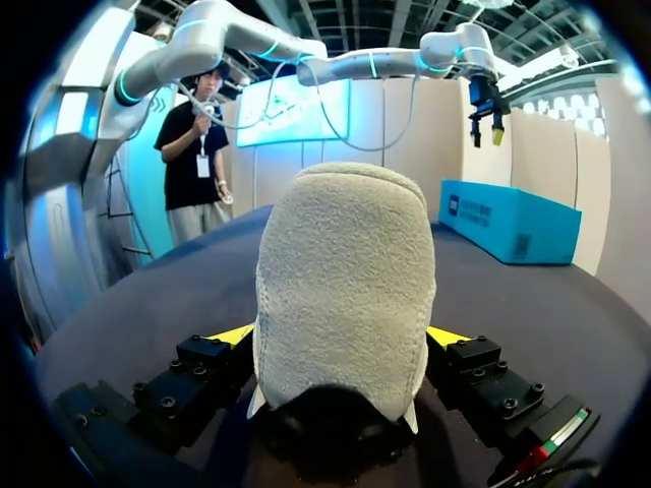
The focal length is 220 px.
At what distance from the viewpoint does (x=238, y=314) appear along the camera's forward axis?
18.2cm

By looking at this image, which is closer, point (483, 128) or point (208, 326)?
point (208, 326)

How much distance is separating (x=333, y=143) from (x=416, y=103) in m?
0.825

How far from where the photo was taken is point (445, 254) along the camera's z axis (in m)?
0.355

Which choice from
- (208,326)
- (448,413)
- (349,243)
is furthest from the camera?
(208,326)

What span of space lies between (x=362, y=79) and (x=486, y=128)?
1.204 metres

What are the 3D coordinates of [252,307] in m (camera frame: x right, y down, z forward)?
(-0.086, 0.057, 0.195)

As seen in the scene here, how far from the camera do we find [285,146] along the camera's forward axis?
5.504 ft

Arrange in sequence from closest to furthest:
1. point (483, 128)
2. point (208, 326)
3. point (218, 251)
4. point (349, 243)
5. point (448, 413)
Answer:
point (349, 243)
point (448, 413)
point (208, 326)
point (218, 251)
point (483, 128)

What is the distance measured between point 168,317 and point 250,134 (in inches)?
75.13

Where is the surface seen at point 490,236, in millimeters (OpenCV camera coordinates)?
(312, -29, 363)

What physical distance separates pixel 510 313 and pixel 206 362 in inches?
10.73

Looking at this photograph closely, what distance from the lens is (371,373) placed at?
0.160 ft

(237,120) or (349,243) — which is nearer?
(349,243)

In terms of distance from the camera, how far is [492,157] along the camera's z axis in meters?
1.395

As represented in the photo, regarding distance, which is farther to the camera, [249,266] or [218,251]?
[218,251]

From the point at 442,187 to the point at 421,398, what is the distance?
632 mm

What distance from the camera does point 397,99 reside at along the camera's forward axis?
4.886ft

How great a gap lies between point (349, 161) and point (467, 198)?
1476 mm

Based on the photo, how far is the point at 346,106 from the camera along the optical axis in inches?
54.03

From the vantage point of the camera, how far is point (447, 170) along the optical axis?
57.69 inches

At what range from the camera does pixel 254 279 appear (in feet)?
0.829

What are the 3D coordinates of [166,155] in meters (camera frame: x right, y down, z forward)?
(-0.883, -0.486, 0.743)
